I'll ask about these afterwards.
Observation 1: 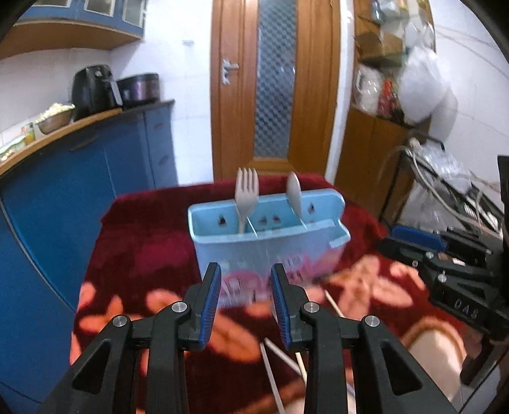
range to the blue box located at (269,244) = 19 centimetres
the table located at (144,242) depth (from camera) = 31 centimetres
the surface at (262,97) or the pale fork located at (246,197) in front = the pale fork located at (246,197)
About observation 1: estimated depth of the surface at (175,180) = 146 centimetres
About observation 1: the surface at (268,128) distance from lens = 134 centimetres
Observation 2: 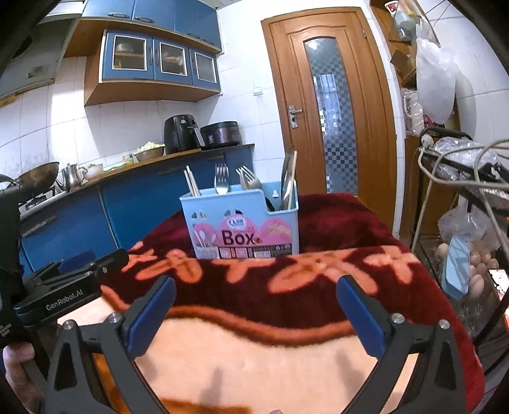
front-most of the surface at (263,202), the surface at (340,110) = the surface at (263,202)
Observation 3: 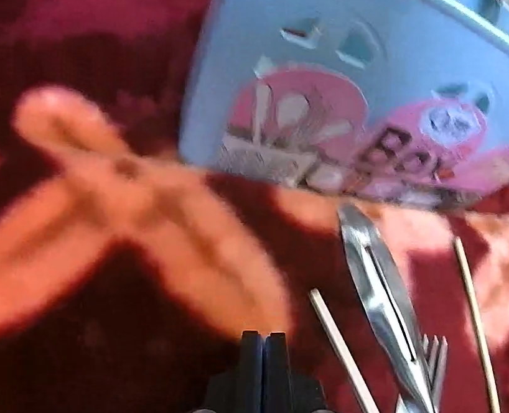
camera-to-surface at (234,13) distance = 11 centimetres
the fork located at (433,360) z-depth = 15 centimetres
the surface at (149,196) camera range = 15 centimetres
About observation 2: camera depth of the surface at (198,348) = 16 centimetres
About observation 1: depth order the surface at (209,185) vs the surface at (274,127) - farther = the surface at (274,127)
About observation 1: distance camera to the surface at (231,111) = 126 centimetres
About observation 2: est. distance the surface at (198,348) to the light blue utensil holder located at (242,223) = 19 centimetres
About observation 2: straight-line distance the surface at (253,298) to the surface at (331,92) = 147 centimetres
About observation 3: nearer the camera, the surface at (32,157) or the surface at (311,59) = the surface at (311,59)
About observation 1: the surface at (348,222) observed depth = 37 centimetres
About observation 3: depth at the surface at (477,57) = 11 centimetres
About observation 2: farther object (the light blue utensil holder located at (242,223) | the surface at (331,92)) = the surface at (331,92)
